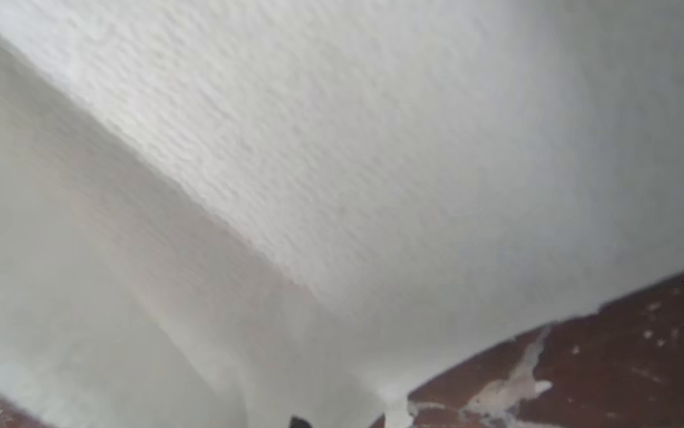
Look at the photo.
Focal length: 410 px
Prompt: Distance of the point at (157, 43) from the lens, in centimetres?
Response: 6.0cm

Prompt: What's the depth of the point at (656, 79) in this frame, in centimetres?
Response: 8.2cm

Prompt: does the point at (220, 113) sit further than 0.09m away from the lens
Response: no

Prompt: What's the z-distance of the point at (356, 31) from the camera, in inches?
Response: 2.6in

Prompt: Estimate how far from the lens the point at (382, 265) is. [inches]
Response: 3.7in

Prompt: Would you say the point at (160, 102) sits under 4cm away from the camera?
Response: no

